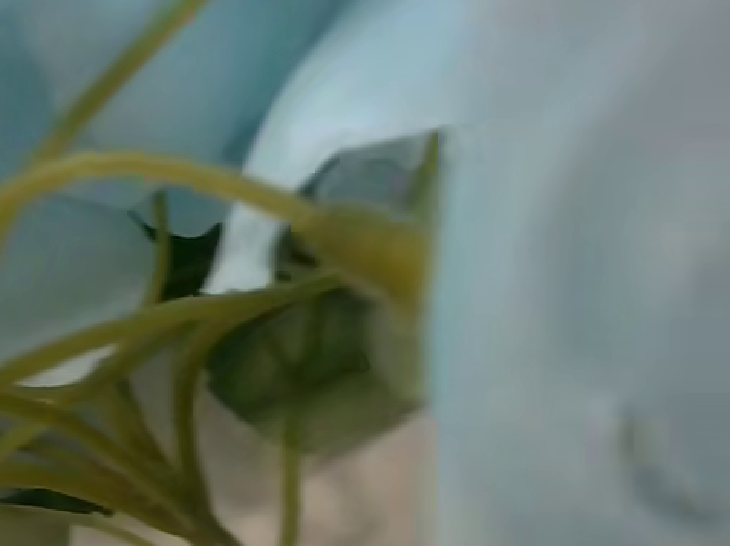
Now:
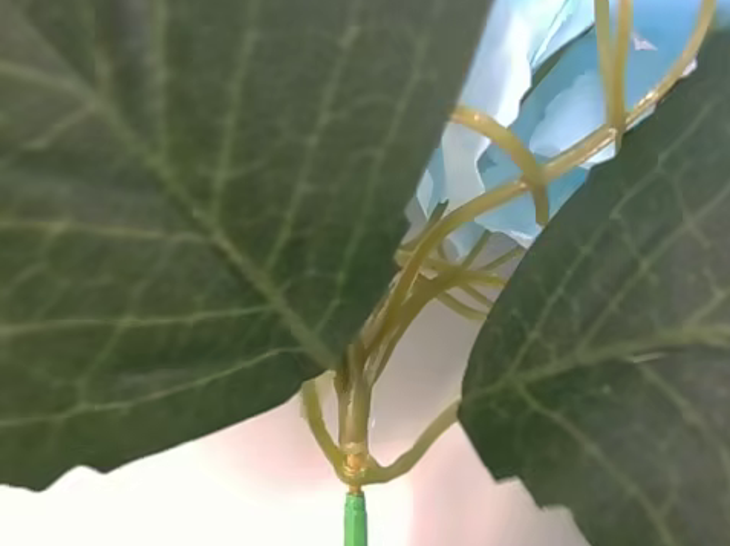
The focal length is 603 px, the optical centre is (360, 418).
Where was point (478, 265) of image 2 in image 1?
out of view
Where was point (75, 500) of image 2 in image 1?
out of view
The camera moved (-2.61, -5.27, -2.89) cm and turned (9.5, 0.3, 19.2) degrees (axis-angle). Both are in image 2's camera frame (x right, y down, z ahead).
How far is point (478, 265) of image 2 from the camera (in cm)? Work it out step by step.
In image 1: out of view, so can't triangulate
Estimated depth ~ 12.6 cm
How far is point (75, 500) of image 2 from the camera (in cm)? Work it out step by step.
In image 1: out of view, so can't triangulate
Estimated depth ~ 12.0 cm
